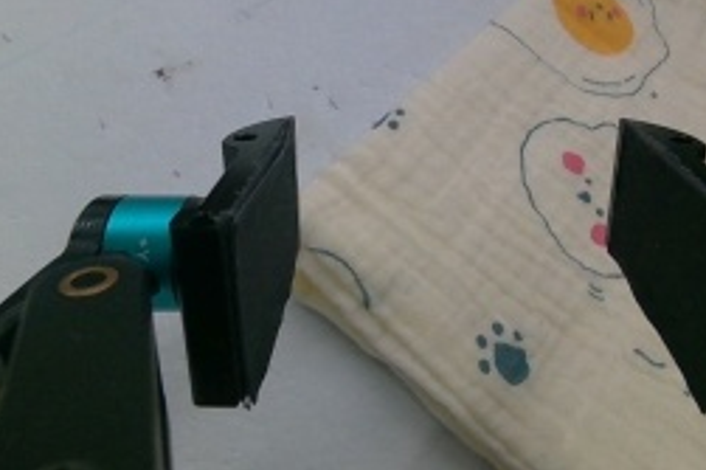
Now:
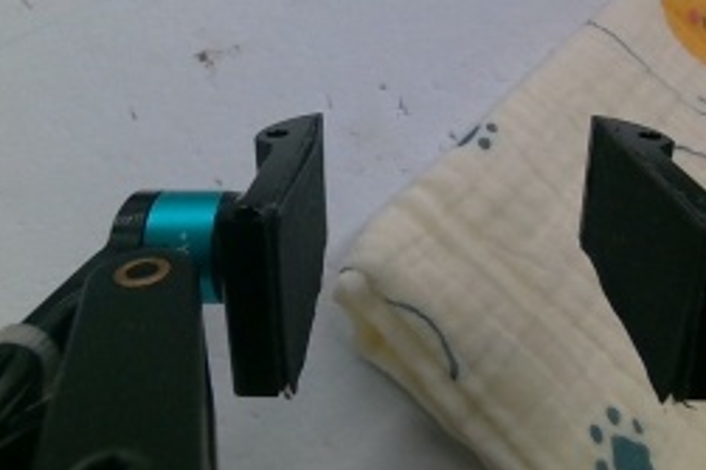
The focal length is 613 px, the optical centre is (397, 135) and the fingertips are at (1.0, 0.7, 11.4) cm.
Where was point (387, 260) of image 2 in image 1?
[308, 217]
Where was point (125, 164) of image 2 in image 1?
[96, 165]
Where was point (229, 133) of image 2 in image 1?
[185, 135]
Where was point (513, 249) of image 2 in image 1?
[417, 206]
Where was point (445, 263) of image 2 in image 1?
[359, 218]
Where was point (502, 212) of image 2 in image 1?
[407, 178]
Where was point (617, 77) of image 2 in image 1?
[511, 65]
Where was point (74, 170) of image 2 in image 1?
[54, 172]
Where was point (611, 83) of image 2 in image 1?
[505, 70]
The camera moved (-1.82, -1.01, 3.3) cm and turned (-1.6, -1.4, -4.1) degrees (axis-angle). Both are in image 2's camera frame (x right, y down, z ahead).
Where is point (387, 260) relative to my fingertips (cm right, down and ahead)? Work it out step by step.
In image 1: (308, 217)
Lens distortion: small
With the camera's turn undone = (308, 217) rotated by (1.6, 1.4, 4.1) degrees = (319, 193)
Parallax in x = 319 - 387 = -68 px
Pixels from centre = 319 - 397 = -78 px
Depth = (focal length * move right - pixels from centre * move ahead) / parallax = (613 * (-1.82) - (-78) * 3.3) / (-68) = (-1115.66 - (-257.4)) / (-68) = -858.26 / (-68) = 12.6 cm
Right of the camera = (x - centre x) * depth / focal length = (387 - 397) * 12.6 / 613 = -0.2 cm
Down from the camera = (y - centre y) * depth / focal length = (260 - 135) * 12.6 / 613 = 2.6 cm
From the fingertips = (right, down, depth) - fingertips = (-0.2, 2.6, 12.6) - (1.0, 0.7, 11.4) = (-1.2, 1.9, 1.2) cm
Between the fingers? no
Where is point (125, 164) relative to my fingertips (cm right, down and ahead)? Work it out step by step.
In image 1: (96, 165)
Lens distortion: small
With the camera's turn undone = (96, 165) rotated by (1.6, 1.4, 4.1) degrees = (114, 127)
Parallax in y = 127 - 164 = -37 px
Pixels from centre = 127 - 135 = -8 px
Depth = (focal length * move down - pixels from centre * move ahead) / parallax = (613 * (-1.01) - (-8) * 3.3) / (-37) = (-619.13 - (-26.4)) / (-37) = -592.73 / (-37) = 16.0 cm
Right of the camera = (x - centre x) * depth / focal length = (125 - 397) * 16.0 / 613 = -7.1 cm
Down from the camera = (y - centre y) * depth / focal length = (164 - 135) * 16.0 / 613 = 0.8 cm
From the fingertips = (right, down, depth) - fingertips = (-7.1, 0.8, 16.0) - (1.0, 0.7, 11.4) = (-8.1, 0.1, 4.6) cm
Between the fingers? no
